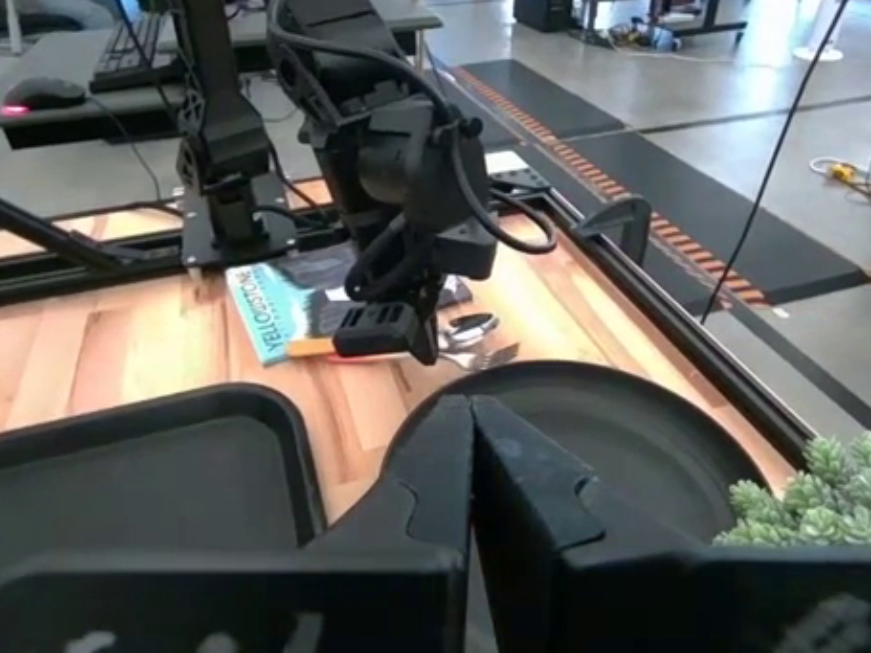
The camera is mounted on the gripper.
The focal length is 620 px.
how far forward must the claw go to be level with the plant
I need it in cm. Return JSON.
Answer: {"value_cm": 13.0}
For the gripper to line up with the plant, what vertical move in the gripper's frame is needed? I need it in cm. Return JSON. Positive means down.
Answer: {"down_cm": 11.6}
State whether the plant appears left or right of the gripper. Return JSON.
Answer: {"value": "right"}
